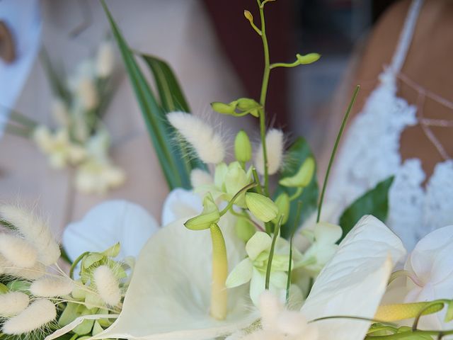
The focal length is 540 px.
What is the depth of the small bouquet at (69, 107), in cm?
84.2
